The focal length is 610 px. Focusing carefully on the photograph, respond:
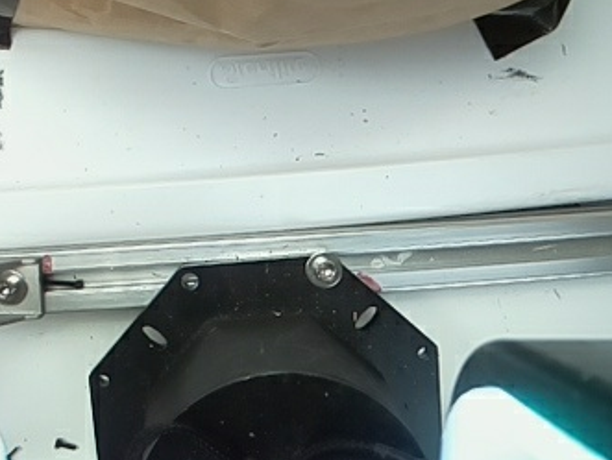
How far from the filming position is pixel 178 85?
10.73 inches

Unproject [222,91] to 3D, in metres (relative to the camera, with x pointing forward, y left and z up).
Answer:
(0.275, 0.037, 0.063)

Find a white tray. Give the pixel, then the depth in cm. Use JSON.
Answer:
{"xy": [291, 132], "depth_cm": 28.0}

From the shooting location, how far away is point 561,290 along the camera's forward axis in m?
0.300

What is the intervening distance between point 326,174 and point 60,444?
0.582 feet

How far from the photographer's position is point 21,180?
26.7 cm

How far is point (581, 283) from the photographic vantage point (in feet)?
0.985

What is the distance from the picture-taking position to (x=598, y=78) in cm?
29.6

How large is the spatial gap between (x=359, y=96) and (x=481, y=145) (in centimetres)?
6.0

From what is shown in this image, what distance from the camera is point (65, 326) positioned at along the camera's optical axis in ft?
0.904

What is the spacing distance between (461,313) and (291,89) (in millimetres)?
129

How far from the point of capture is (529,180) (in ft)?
0.969

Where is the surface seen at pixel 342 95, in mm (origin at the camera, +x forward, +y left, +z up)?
(282, -18, 61)

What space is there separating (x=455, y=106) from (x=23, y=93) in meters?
0.200

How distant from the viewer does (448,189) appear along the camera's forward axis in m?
0.290
